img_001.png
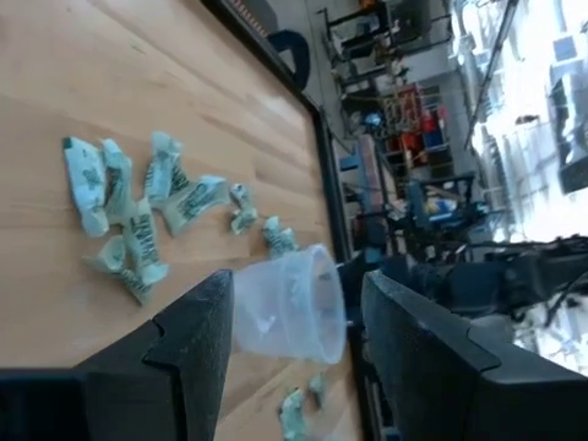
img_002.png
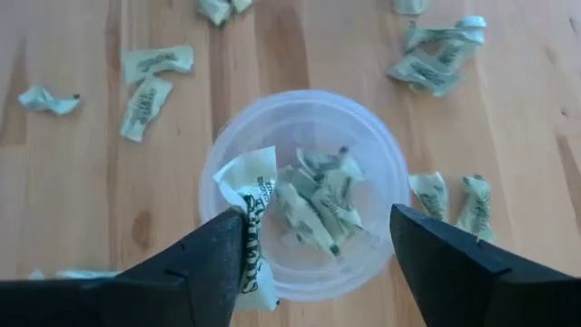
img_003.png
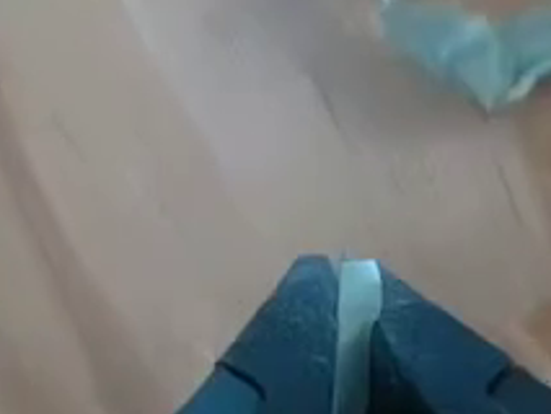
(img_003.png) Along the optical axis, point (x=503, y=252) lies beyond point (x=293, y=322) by 5.0 cm.
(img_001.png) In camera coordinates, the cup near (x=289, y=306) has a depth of 32.2 cm.
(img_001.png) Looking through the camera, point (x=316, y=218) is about 70.3 cm away.
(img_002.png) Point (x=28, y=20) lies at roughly 29.8 cm from the camera.
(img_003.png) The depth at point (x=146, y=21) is 15.8 cm.
